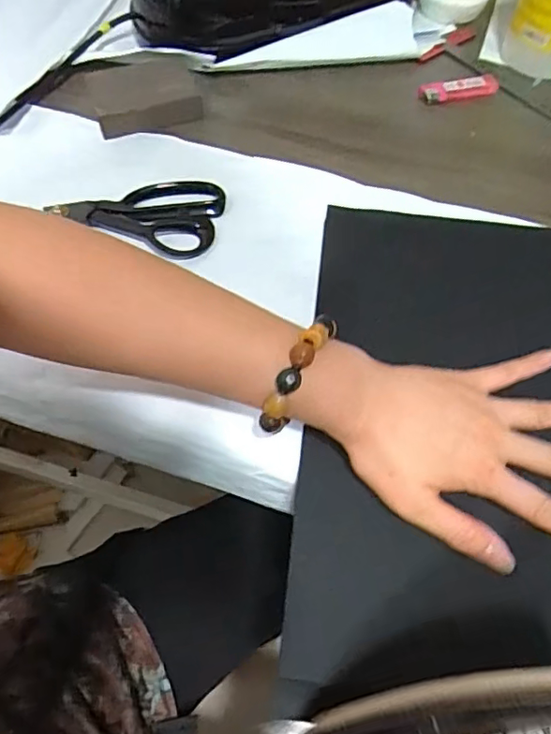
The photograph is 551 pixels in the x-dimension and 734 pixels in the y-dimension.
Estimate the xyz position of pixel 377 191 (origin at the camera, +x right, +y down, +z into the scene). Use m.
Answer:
(0.088, -0.152, 0.473)

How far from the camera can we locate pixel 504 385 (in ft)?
1.189

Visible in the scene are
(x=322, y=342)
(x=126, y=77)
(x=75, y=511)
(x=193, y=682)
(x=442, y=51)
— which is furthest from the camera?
(x=75, y=511)

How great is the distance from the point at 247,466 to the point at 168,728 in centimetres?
25.3

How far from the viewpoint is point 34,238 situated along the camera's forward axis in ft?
0.895

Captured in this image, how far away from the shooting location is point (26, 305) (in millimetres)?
270

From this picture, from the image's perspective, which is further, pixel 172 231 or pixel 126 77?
pixel 126 77

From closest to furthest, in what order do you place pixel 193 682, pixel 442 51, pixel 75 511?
pixel 193 682
pixel 442 51
pixel 75 511

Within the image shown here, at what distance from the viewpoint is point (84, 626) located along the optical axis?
0.439 m

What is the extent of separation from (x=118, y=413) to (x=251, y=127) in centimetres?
31.1

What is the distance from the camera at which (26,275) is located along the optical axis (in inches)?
10.32

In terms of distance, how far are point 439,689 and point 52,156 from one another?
0.513 meters

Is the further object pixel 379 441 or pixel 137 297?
pixel 379 441

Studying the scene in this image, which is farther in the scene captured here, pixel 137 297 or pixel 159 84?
pixel 159 84

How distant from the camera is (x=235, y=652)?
0.473 m

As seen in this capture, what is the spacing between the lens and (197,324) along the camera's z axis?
0.976 ft

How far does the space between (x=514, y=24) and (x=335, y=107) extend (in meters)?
0.198

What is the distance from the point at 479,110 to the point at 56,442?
933 millimetres

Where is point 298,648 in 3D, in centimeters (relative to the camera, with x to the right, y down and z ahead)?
(1.3, 15.6, 30.4)

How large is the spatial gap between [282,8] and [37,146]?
0.294 meters

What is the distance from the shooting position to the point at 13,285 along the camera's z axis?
26.3cm

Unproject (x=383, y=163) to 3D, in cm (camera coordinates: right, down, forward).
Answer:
(10.2, -19.2, 51.6)

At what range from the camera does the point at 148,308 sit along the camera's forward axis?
0.286m
